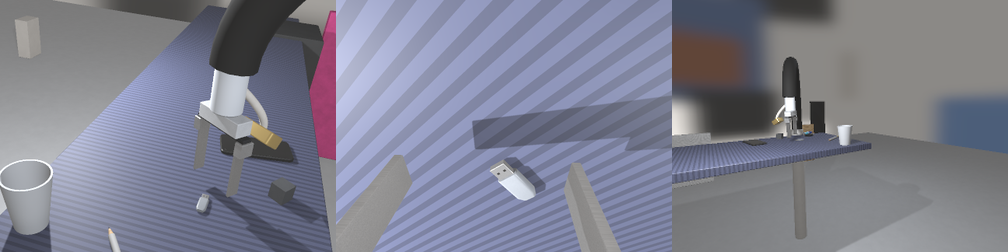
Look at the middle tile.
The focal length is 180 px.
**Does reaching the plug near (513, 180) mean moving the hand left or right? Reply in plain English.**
It's right for the plug near (513, 180).

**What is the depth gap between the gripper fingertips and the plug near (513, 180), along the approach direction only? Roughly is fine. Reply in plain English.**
2 centimetres forward.

